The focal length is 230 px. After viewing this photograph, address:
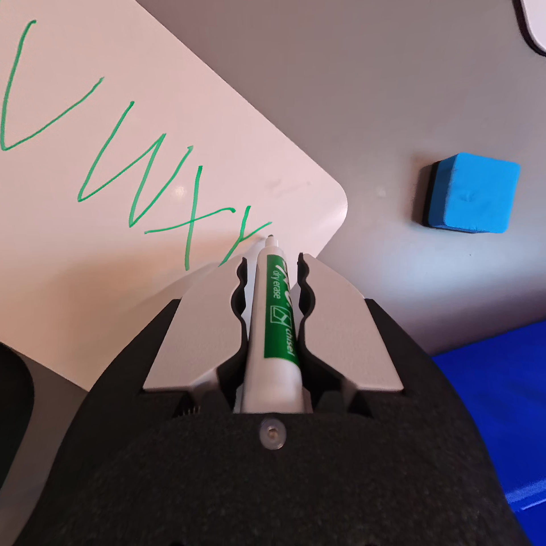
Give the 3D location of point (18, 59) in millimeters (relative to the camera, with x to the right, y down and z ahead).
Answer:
(-152, -128, 137)

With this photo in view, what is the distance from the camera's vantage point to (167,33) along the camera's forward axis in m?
0.143

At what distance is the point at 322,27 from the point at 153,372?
22.1 cm

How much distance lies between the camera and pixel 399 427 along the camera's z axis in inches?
2.12

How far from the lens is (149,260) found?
16.0 cm

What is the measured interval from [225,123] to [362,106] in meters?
0.097

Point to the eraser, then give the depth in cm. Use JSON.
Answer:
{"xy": [472, 193], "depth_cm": 15.7}

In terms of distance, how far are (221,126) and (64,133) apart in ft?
0.320

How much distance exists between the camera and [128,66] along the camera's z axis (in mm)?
144

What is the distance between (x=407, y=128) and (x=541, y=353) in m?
0.183

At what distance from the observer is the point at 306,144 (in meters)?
0.161

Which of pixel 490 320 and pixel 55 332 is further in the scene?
pixel 490 320

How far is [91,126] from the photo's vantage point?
0.146 metres

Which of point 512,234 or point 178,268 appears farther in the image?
point 512,234

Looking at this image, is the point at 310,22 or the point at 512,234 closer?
the point at 310,22

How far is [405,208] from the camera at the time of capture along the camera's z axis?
17.5 centimetres

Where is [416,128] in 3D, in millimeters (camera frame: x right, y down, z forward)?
(105, -105, 168)

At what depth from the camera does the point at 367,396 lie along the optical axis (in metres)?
0.061
